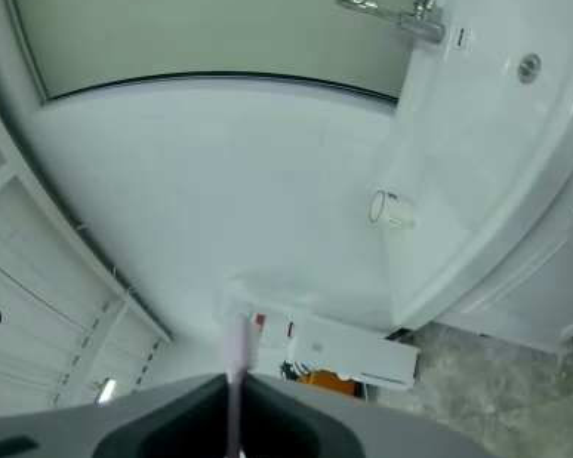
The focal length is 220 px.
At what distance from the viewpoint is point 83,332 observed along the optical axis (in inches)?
62.75

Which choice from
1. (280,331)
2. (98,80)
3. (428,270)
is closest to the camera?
(428,270)

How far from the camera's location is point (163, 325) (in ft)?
10.456

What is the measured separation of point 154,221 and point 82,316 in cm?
165.4

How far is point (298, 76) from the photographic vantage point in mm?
739

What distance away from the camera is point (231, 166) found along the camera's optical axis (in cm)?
86.1

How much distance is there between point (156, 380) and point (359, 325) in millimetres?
3663

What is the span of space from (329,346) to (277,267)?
0.599 metres

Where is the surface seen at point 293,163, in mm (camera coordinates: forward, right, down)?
(813, 30, -233)

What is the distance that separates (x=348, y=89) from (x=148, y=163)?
873 millimetres

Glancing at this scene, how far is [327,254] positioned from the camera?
3.663 ft

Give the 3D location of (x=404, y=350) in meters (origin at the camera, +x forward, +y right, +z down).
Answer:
(1.322, 0.817, 0.758)

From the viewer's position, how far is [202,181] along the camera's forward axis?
934mm

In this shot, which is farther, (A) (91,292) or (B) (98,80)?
(A) (91,292)

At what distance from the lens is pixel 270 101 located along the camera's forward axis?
668 millimetres

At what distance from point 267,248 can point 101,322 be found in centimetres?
227.3

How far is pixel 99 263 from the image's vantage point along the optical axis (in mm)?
1614

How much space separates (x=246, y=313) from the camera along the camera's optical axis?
1368 mm

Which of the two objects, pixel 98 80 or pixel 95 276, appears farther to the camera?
pixel 95 276

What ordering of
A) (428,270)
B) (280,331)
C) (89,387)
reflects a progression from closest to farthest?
(428,270) → (280,331) → (89,387)

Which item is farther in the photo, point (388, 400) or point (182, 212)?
point (388, 400)

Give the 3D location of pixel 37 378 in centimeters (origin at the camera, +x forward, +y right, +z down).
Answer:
(94.9, -223.0, 134.3)

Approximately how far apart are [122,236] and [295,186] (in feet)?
4.582
